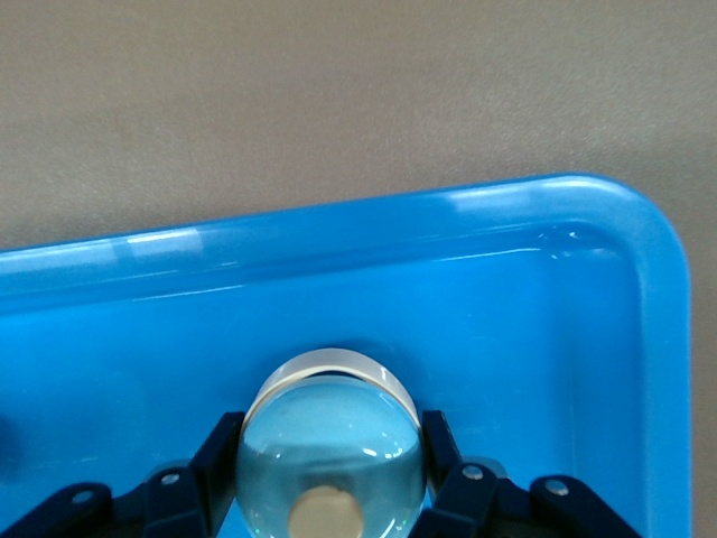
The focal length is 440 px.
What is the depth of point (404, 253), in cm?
15.2
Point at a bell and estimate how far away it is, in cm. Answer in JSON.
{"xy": [331, 438], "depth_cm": 11.6}
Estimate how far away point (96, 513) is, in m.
0.099
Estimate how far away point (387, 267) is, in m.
0.155
